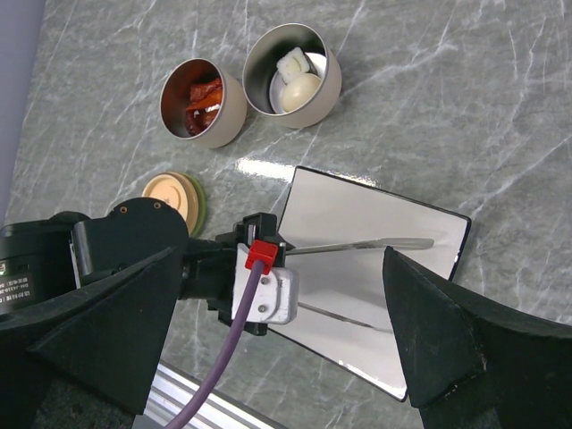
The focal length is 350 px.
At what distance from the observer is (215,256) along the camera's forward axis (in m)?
0.303

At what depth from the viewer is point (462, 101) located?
0.395 meters

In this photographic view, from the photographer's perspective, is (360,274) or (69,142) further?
(69,142)

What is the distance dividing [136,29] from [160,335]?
0.680 metres

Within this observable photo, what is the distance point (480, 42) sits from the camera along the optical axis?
39.1cm

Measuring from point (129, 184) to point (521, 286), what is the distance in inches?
23.61

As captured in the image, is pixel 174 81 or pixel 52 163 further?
pixel 52 163

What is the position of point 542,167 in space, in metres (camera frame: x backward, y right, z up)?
(-0.358, 0.258, 0.046)

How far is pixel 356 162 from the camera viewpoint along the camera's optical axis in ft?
1.456

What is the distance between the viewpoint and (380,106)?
0.435 meters

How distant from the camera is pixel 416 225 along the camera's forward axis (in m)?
0.391

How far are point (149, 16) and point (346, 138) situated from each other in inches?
17.73

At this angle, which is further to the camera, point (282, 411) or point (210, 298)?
point (282, 411)

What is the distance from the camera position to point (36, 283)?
9.82 inches

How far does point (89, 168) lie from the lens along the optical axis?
2.197ft

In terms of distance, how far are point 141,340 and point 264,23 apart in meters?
0.518

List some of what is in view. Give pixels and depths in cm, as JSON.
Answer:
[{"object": "egg-like ball", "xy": [301, 89], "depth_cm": 43.3}]

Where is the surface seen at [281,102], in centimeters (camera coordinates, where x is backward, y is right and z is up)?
(-45.8, -1.4, 14.4)
